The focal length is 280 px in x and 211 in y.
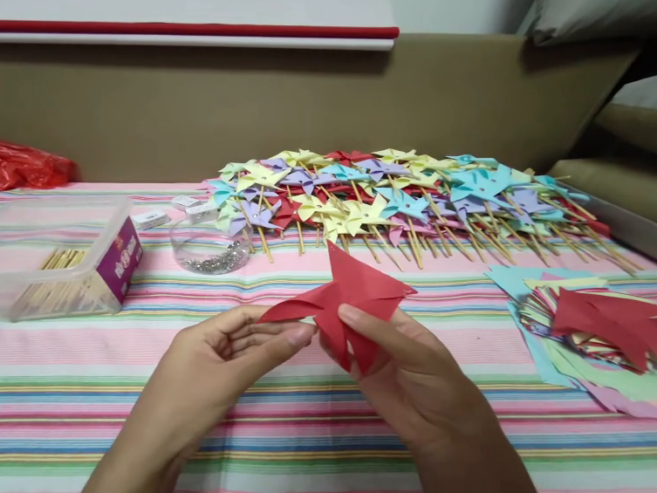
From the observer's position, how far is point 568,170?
0.665 metres

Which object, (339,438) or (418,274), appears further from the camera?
(418,274)

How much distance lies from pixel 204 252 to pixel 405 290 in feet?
1.055

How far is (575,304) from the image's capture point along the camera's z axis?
0.386m

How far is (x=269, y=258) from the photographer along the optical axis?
439mm

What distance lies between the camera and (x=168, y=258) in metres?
0.395

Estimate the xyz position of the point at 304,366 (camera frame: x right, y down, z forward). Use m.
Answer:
(-0.026, 0.168, 0.288)

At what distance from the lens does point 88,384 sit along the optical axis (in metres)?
0.222

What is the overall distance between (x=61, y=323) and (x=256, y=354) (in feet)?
0.978

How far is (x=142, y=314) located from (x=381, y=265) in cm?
35.1

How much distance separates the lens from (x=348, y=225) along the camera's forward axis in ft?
1.585

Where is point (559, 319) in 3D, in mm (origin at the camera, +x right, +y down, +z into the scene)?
(255, 112, 371)

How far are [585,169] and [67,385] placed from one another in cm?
92.7

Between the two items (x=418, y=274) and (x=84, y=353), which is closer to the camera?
(x=84, y=353)

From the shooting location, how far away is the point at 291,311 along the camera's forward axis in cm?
18.2

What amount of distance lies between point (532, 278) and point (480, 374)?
23.5 centimetres

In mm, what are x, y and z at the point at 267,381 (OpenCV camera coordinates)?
(-64, 186, 275)

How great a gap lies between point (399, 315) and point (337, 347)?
0.082m

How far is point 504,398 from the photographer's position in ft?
0.995

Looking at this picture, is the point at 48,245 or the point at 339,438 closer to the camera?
the point at 339,438

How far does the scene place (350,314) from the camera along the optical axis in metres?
0.200
